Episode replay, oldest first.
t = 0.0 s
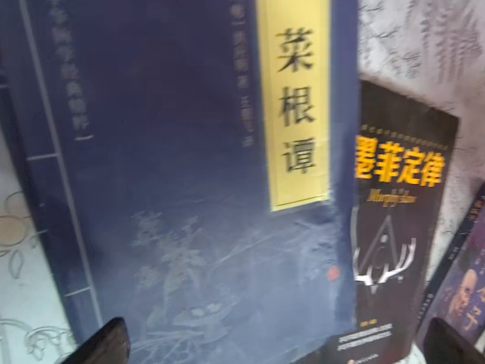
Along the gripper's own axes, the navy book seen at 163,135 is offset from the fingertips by 4.4 centimetres to the left, 4.3 centimetres up and 5.0 centimetres forward.
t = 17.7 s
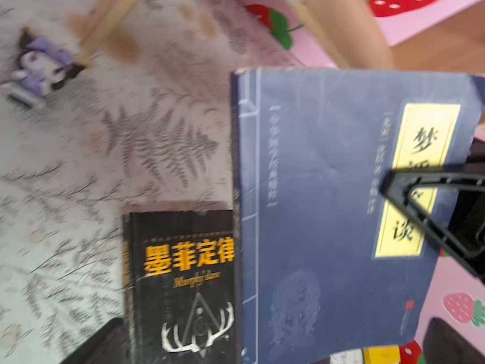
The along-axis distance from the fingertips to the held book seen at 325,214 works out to 7.5 centimetres.
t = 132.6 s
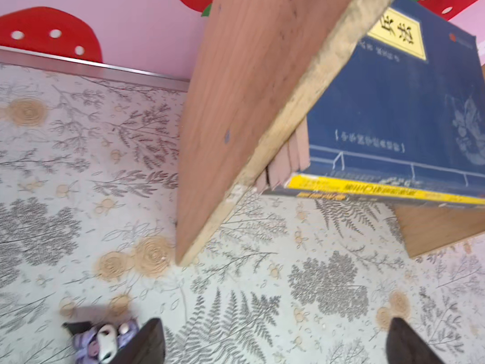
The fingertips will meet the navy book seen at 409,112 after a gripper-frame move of 8.3 centimetres to the right, 3.0 centimetres up and 11.5 centimetres forward.
